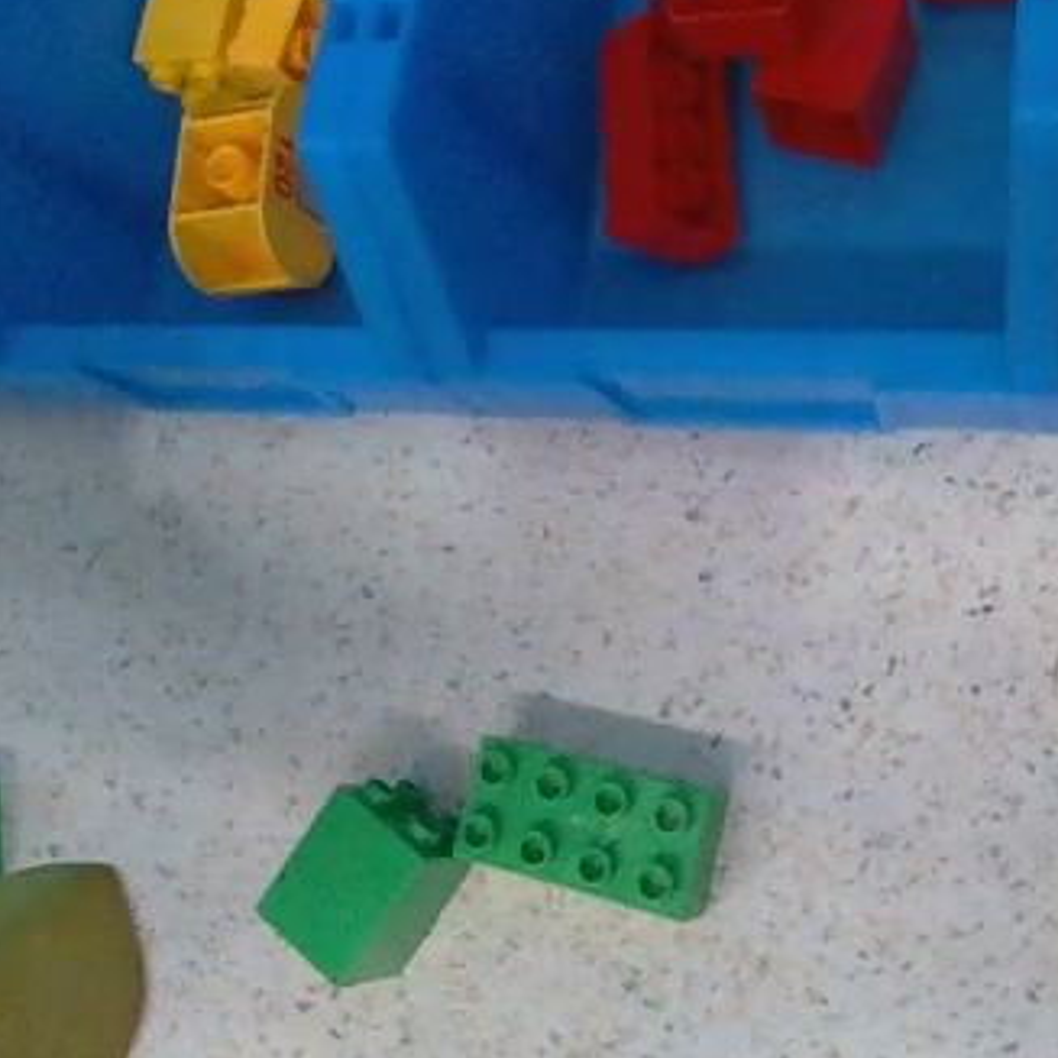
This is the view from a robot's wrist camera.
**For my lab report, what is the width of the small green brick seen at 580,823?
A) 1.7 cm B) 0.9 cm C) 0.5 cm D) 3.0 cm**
D

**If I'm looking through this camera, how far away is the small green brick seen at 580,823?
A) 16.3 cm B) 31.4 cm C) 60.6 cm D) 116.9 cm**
B

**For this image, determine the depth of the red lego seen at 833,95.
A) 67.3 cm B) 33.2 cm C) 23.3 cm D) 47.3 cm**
B

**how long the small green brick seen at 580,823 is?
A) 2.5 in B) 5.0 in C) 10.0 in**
A

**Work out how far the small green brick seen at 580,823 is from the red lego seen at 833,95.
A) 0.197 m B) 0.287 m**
A

